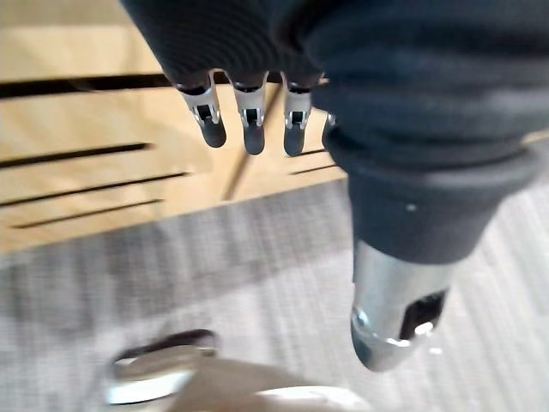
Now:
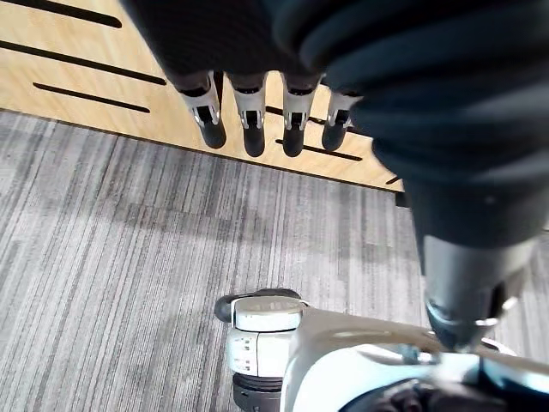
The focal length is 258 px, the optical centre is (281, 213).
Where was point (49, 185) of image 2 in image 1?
[52, 315]
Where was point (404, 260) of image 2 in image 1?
hidden
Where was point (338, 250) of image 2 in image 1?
hidden
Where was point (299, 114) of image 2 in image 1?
on the gripper
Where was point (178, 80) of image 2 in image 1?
on the gripper
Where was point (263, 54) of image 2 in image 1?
on the gripper
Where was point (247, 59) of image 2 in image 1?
on the gripper
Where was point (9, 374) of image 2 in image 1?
out of view
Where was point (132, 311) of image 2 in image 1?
hidden
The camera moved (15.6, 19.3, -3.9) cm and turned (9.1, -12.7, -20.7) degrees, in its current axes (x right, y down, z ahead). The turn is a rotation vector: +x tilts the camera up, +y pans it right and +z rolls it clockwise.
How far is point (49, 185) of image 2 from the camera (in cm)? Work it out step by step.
In image 1: (52, 315)
Lens distortion: small
With the camera's turn undone = (52, 315) rotated by (-9.1, 12.7, 20.7) degrees = (106, 273)
Disparity in y = 273 - 185 = 88 px
Pixels from centre = 273 - 213 = 60 px
Depth = (focal length × move down - pixels from centre × move ahead) / disparity = (258 × 19.3 - 60 × (-3.9)) / 88 = (4979.4 - (-234)) / 88 = 5213.4 / 88 = 59.2 cm
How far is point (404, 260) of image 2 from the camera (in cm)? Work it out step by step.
In image 1: hidden, so can't triangulate
Depth by eye ≈ 75.0 cm
